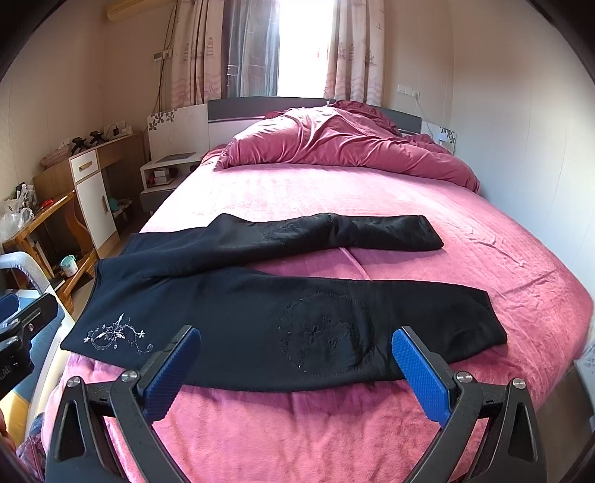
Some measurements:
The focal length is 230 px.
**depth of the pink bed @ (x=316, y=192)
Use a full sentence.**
The range from the camera to the pink bed @ (x=316, y=192) is 0.682 m.

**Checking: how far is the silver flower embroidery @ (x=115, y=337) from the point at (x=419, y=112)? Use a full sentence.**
The silver flower embroidery @ (x=115, y=337) and the point at (x=419, y=112) sit about 2.387 m from each other.

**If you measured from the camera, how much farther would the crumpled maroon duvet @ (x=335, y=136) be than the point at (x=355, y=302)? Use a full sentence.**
Depth-wise, the crumpled maroon duvet @ (x=335, y=136) exceeds the point at (x=355, y=302) by 0.693 m.

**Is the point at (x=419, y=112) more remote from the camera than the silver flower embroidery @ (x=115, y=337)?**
Yes

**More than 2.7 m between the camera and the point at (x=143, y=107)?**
No

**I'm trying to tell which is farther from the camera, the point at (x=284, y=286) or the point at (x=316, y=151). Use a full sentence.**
Between the point at (x=284, y=286) and the point at (x=316, y=151), the more distant from the lens is the point at (x=316, y=151).

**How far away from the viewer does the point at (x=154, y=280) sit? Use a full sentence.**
Looking through the camera, the point at (x=154, y=280) is about 0.340 m away.

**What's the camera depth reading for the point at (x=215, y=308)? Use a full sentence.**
The depth of the point at (x=215, y=308) is 0.305 m.

